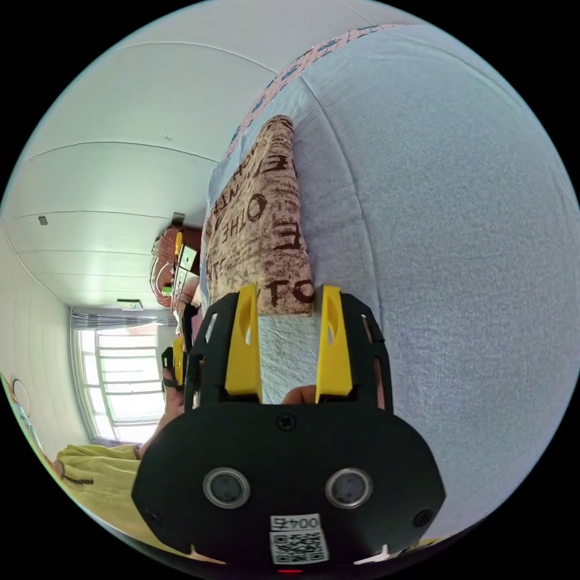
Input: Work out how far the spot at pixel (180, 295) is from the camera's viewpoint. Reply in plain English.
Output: Somewhere near 183.0 centimetres.
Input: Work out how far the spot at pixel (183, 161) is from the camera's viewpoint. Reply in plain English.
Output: Somewhere near 64.2 centimetres.
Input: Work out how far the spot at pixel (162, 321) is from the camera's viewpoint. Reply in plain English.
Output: Somewhere near 269.0 centimetres.
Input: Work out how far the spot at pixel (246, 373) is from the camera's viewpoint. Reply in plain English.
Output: Somewhere near 6.6 centimetres.
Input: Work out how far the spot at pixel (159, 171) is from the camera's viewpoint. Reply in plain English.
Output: Somewhere near 62.9 centimetres.
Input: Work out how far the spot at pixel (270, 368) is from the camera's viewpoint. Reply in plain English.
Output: Somewhere near 24.9 centimetres.
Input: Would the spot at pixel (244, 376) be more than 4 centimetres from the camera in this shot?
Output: yes
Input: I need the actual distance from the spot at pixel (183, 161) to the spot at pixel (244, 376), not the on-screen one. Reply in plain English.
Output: Close to 110.8 centimetres.
